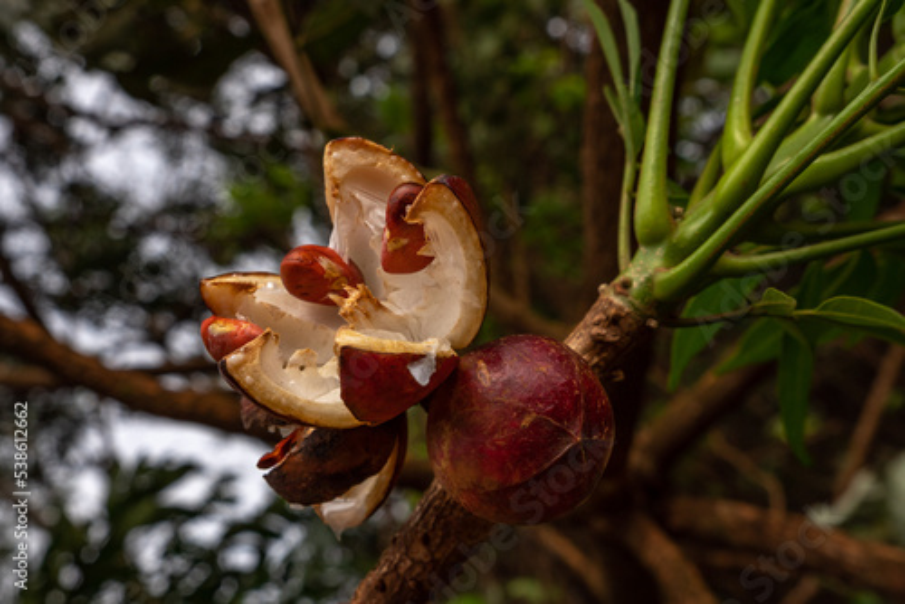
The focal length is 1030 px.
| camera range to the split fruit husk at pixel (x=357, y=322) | 248 mm |
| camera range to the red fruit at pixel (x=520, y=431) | 230 mm |
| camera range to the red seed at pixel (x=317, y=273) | 252 mm |
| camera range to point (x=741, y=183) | 250 mm |
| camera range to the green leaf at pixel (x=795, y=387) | 341 mm |
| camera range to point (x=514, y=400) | 231 mm |
